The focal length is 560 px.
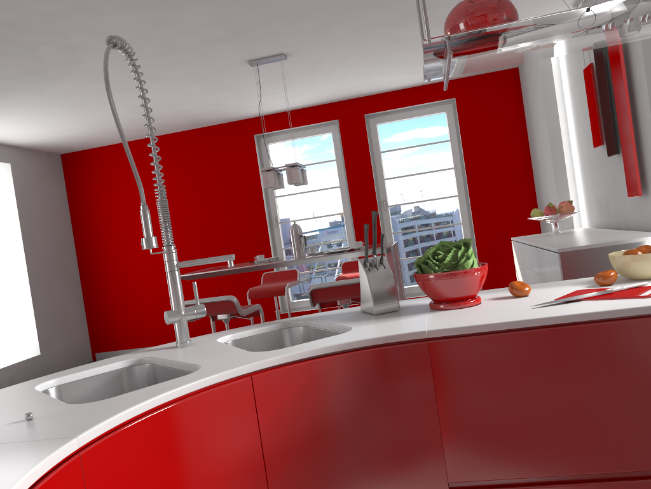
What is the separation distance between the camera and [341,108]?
6.35 m

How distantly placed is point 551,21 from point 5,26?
121 inches

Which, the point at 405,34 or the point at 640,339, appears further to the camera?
the point at 405,34

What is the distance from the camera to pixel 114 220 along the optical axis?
22.7ft

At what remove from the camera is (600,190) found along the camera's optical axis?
4.50 meters

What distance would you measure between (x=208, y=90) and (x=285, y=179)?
67.3 inches

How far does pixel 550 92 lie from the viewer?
5.06 m

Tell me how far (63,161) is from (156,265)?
177 cm

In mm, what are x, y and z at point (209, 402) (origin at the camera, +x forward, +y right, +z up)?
(1266, -261, -353)

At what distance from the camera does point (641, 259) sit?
5.46 feet

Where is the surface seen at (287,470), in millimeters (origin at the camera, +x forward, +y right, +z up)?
(1374, -94, -549)

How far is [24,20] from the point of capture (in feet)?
10.5

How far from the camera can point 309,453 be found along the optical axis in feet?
4.60

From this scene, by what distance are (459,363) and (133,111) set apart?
193 inches

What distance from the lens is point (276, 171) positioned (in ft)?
15.1

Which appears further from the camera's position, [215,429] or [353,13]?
[353,13]

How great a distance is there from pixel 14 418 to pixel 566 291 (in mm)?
1494

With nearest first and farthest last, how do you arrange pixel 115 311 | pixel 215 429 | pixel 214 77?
pixel 215 429, pixel 214 77, pixel 115 311

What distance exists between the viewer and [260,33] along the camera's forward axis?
3.93 m

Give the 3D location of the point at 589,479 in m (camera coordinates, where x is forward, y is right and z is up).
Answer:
(1.39, 0.65, -0.58)

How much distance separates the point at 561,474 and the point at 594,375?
10.3 inches

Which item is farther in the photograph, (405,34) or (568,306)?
(405,34)

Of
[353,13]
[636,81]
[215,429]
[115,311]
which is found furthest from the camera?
[115,311]
